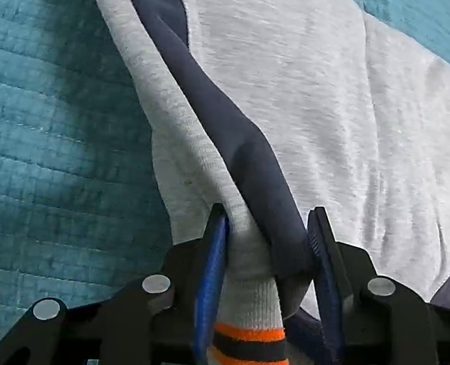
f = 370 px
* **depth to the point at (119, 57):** 18.8 cm
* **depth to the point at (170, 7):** 16.2 cm
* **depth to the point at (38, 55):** 16.8 cm
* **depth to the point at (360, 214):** 21.0 cm
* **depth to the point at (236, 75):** 18.5 cm
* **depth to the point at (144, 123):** 19.1 cm
